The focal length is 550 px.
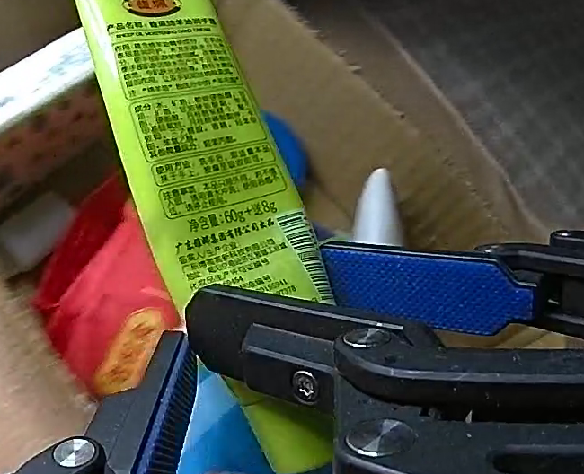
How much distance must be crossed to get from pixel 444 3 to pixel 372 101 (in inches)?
10.46

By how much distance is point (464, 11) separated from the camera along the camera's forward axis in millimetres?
449

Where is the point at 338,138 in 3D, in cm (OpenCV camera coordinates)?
(2.2, -4.7, 26.0)

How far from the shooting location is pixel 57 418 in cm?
18.7

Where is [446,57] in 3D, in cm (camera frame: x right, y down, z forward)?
(11.9, -13.6, 39.7)

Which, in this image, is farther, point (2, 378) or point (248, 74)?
point (248, 74)

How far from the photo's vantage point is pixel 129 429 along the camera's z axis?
8.5cm

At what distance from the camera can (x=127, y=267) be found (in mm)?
182

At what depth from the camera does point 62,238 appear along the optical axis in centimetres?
19.7

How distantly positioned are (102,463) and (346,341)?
41mm

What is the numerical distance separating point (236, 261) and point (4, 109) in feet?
0.339

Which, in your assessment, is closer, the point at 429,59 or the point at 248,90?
the point at 248,90

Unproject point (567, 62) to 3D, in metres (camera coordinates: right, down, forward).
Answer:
(0.282, -0.173, 0.493)

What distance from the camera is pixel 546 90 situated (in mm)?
444

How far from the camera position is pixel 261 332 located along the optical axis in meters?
0.098

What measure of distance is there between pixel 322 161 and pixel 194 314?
17.2cm

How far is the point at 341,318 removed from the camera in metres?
0.091

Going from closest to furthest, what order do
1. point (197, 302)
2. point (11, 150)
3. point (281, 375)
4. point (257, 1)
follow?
point (281, 375), point (197, 302), point (11, 150), point (257, 1)

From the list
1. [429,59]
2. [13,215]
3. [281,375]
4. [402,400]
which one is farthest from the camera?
[429,59]

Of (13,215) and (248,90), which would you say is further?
(13,215)

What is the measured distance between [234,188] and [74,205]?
0.116 metres

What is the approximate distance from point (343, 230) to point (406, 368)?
205mm

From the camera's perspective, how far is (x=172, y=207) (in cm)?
12.6
